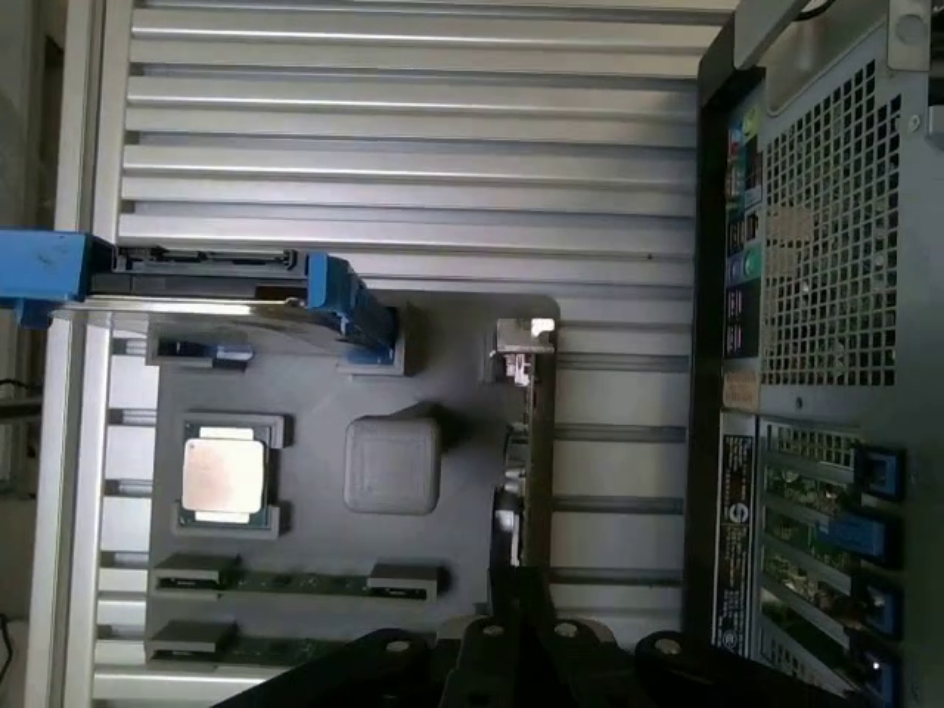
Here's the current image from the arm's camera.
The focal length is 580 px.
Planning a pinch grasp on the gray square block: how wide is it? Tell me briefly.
The gray square block is approximately 28 millimetres in width.
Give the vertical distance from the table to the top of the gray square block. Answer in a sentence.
Measured up from the table, the highest point of the gray square block is at 144 millimetres.
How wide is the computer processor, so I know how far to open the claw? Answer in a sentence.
The real-world width of the computer processor is close to 42 millimetres.
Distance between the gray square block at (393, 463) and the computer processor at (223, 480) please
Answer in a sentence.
The gray square block at (393, 463) and the computer processor at (223, 480) are 163 millimetres apart.
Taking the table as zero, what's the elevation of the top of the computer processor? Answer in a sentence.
Measured up from the table, the highest point of the computer processor is at 23 millimetres.
